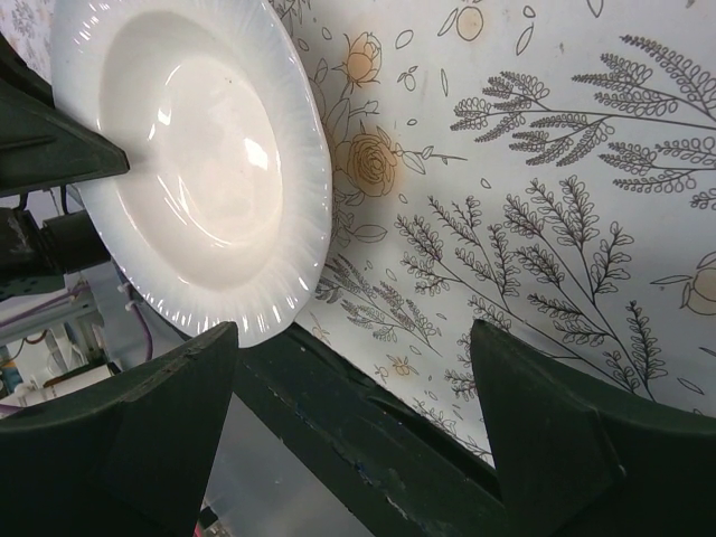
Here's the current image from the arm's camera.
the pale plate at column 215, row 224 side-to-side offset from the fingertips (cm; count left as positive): +8
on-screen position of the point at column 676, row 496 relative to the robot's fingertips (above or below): below
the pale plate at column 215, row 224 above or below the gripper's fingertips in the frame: above
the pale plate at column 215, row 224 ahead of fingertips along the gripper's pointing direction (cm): 9
